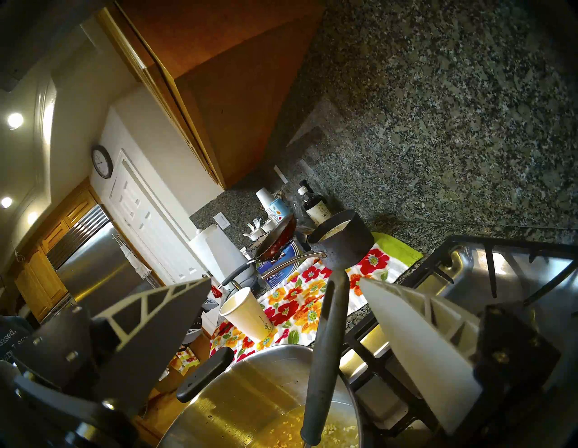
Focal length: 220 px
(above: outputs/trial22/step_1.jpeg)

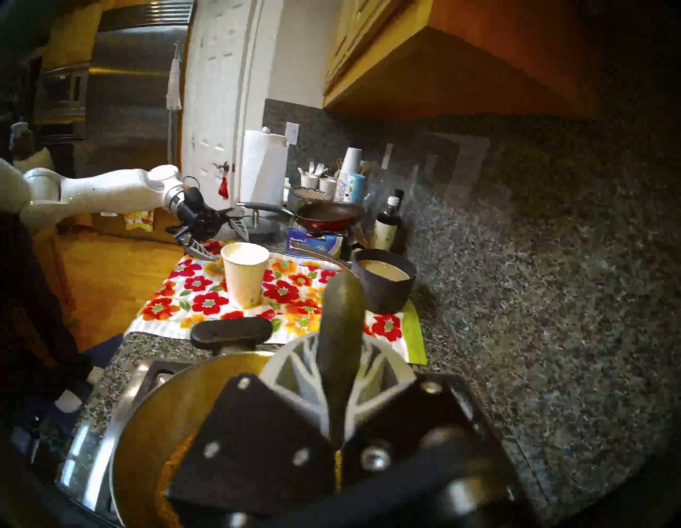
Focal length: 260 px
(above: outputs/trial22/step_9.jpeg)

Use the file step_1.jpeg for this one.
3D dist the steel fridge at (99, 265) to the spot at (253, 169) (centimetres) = 191.9
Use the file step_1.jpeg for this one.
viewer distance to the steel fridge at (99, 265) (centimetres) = 198.0
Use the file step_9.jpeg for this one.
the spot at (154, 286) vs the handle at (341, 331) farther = spot at (154, 286)
